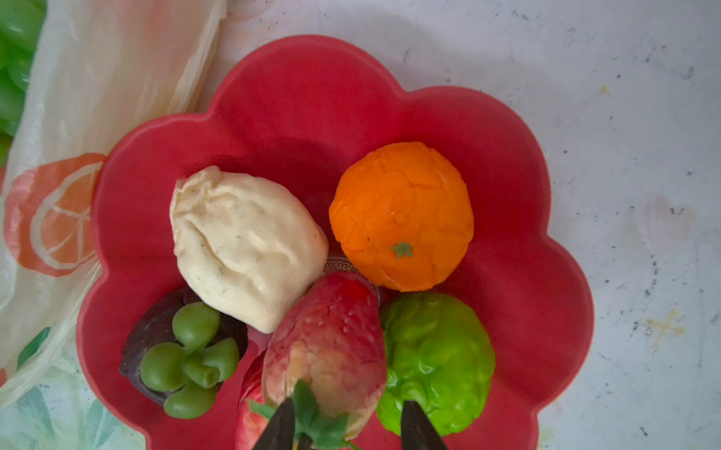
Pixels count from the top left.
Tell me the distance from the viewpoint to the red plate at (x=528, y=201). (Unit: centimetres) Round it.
Depth: 14 cm.
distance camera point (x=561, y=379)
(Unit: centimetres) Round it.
The depth is 15 cm.
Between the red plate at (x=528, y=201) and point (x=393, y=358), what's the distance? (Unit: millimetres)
Somewhere around 94 mm.
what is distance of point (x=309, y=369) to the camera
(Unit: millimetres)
Point (x=309, y=369) sits about 101 mm away.
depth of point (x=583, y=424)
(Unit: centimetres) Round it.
About 21 cm.
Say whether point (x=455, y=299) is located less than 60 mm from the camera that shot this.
No
